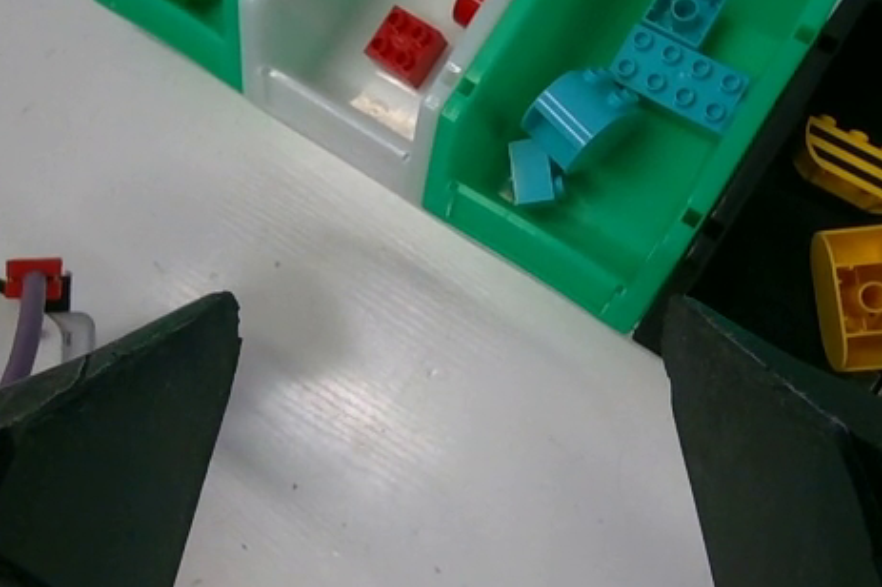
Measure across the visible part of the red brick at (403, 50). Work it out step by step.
Actual span ≈ 3.4 cm
Opposite edges: (388, 74), (423, 21)
Apparent span = √((423 − 388)² + (74 − 21)²) = 64 px
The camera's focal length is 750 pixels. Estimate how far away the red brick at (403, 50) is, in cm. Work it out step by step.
Depth = focal length × actual span ÷ apparent span = 750 × 3.4 ÷ 64 = 39.8 cm
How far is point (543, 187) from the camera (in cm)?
36.4
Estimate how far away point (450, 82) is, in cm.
33.5
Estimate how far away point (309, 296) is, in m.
0.42
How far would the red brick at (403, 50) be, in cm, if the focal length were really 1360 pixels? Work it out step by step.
Depth = focal length × actual span ÷ apparent span = 1360 × 3.4 ÷ 64 = 72.2 cm
